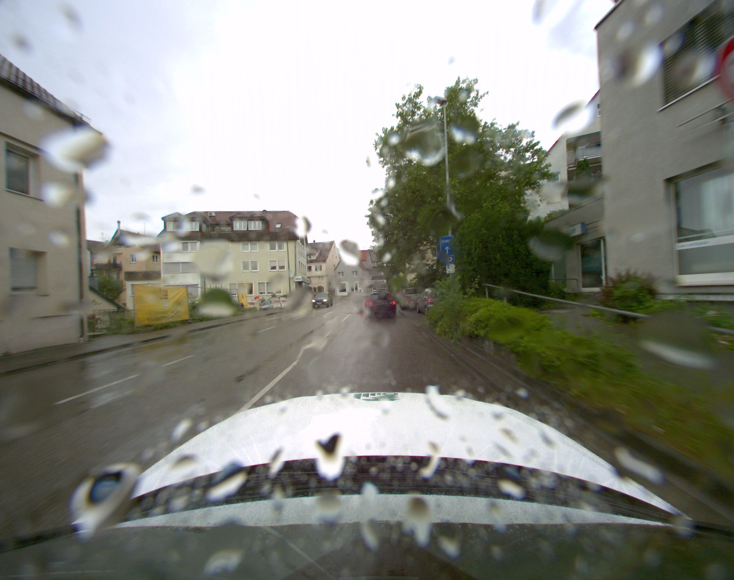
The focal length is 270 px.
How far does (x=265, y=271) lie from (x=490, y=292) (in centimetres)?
3484

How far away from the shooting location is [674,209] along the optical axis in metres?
6.52

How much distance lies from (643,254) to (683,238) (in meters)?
0.75

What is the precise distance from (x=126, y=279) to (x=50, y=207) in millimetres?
36184

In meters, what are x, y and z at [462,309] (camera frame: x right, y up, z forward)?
(2.29, -0.52, 6.94)

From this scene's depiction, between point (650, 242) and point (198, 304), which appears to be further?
point (198, 304)

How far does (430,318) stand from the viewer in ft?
35.3

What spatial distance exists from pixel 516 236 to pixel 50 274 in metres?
14.8

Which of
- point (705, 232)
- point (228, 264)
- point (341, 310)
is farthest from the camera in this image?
point (228, 264)

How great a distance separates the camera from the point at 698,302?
585 cm

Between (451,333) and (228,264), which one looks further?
(228,264)

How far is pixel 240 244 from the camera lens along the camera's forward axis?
124 ft

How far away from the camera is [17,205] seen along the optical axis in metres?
7.89

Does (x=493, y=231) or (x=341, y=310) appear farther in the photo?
(x=341, y=310)

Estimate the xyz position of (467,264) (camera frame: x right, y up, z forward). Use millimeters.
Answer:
(3389, 836, 9738)

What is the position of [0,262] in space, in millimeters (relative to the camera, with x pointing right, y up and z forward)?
(-10081, 699, 7444)

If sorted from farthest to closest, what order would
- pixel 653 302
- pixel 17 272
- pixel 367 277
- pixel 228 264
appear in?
pixel 367 277 → pixel 228 264 → pixel 17 272 → pixel 653 302

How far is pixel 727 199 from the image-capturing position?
218 inches

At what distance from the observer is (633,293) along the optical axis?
5.90m

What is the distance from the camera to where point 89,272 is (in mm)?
9734

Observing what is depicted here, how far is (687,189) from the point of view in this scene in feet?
20.3

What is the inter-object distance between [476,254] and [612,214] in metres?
3.60

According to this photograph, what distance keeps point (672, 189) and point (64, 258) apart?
17239 mm
